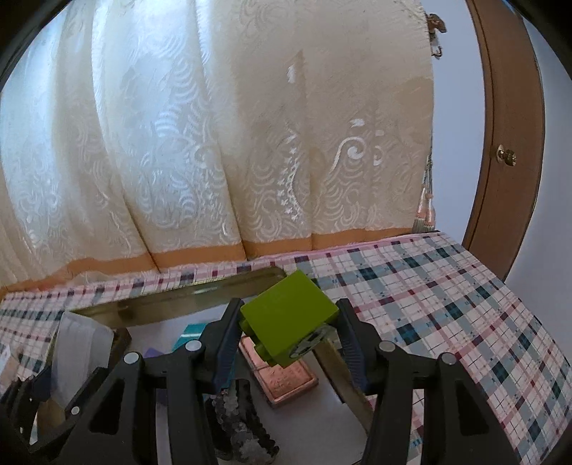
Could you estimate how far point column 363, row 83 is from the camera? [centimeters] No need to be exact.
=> 20 centimeters.
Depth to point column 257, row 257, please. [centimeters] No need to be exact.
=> 33 centimeters.
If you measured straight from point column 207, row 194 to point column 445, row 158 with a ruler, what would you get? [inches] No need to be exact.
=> 19 inches.
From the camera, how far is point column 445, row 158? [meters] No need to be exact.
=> 0.37 meters.
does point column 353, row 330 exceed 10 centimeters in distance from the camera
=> No.
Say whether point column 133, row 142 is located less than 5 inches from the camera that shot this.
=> No.
